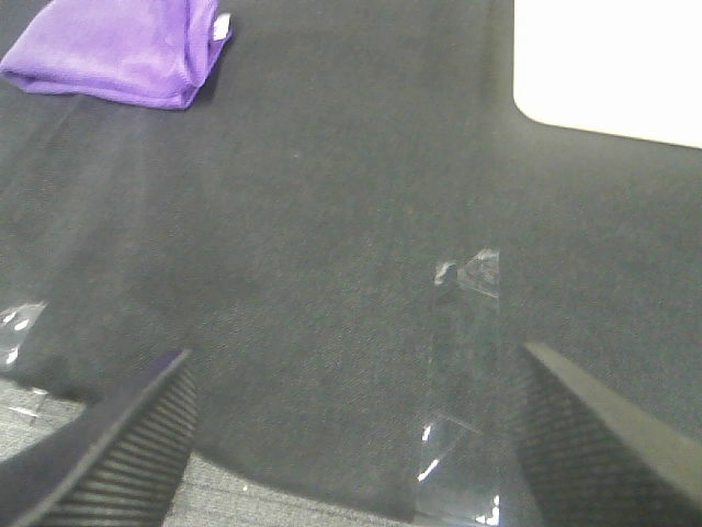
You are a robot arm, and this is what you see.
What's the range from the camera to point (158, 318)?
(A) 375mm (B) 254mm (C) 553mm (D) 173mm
A

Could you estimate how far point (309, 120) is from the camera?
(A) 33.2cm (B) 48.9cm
B

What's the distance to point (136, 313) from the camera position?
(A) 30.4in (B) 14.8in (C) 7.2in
B

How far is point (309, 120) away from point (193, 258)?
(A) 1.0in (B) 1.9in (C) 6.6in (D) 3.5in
C

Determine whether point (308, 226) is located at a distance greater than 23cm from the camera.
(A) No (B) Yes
B

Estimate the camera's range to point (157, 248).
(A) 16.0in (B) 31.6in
A

